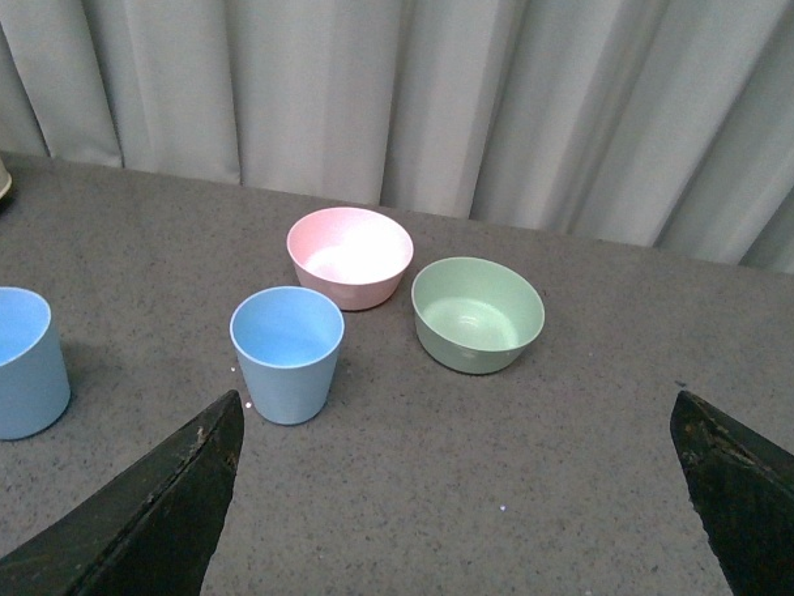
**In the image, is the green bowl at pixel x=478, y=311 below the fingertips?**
No.

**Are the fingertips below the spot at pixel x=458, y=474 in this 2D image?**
No.

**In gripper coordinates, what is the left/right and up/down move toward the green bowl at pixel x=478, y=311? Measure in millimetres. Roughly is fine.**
Move 62 mm right and 205 mm down.

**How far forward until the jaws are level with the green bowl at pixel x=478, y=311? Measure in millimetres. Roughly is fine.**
Around 354 mm to go.

